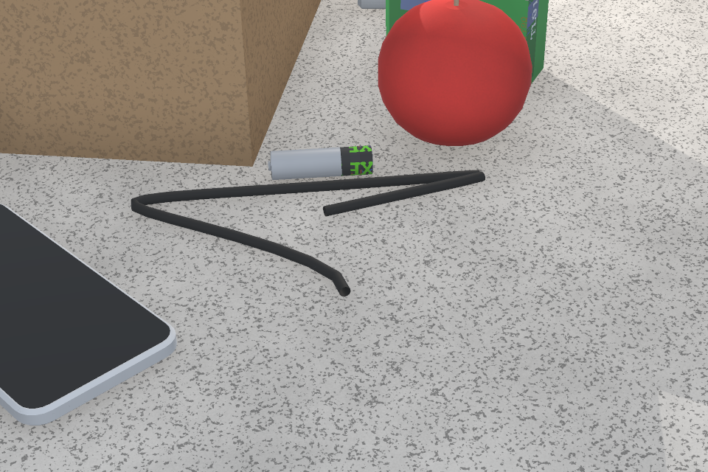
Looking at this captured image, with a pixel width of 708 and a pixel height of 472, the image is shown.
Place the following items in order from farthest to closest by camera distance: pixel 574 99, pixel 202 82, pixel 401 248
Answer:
1. pixel 574 99
2. pixel 202 82
3. pixel 401 248

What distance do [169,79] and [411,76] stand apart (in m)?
0.117

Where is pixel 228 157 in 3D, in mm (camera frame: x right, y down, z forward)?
(-63, -40, 589)

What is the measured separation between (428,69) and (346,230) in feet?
0.289

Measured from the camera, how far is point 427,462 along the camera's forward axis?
41.5cm

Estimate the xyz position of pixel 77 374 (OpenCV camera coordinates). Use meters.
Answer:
(-0.105, 0.053, 0.446)

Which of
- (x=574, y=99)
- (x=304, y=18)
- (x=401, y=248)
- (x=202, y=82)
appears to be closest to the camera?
(x=401, y=248)

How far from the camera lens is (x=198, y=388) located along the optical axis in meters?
0.450

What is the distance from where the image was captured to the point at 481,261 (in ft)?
1.697

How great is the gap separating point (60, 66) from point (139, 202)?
8.1 cm

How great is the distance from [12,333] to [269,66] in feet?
0.713

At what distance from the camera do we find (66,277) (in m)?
0.499

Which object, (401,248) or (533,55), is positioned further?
(533,55)

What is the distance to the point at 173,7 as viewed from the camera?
1.797 ft

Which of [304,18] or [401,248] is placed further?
[304,18]

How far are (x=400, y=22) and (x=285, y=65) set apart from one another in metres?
0.101

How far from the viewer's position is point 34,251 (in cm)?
51.6

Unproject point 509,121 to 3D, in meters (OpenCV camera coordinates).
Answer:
(0.078, -0.057, 0.585)

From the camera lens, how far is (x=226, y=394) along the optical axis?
0.447 meters

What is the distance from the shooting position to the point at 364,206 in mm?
553

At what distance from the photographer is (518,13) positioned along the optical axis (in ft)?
2.043

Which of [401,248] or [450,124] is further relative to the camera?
[450,124]

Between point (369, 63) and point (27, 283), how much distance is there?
0.271 meters
